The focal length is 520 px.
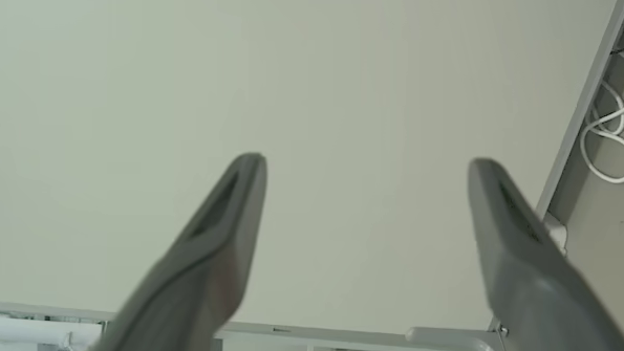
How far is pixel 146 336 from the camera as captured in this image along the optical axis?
7.1 centimetres

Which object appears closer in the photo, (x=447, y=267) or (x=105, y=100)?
(x=105, y=100)

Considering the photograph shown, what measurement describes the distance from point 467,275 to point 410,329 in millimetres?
172

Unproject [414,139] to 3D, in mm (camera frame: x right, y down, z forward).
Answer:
(161, -57, 794)

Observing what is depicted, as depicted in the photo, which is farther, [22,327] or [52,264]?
[22,327]

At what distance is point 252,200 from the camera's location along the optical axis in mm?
98

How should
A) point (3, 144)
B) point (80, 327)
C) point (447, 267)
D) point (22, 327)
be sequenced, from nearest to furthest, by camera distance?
point (3, 144) < point (447, 267) < point (80, 327) < point (22, 327)

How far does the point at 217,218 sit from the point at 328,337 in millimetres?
972

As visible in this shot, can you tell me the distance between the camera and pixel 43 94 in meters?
0.77

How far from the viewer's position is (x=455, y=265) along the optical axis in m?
0.93

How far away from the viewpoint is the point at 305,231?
2.942 feet

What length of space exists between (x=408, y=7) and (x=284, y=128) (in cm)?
25.7

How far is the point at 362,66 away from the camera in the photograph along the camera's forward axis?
2.398ft

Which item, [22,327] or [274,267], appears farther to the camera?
[22,327]

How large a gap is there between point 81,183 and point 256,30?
386mm

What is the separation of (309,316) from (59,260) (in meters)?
0.46

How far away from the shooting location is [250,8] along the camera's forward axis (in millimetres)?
694

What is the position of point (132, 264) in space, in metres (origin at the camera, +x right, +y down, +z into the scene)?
(-0.311, 0.154, 0.944)

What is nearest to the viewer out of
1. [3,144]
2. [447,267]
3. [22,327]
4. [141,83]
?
[141,83]

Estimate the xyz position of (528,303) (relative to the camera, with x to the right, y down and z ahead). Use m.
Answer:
(0.032, 0.019, 0.074)

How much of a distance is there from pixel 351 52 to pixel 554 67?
304mm

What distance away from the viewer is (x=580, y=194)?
2.817ft

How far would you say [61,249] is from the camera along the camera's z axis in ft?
3.06
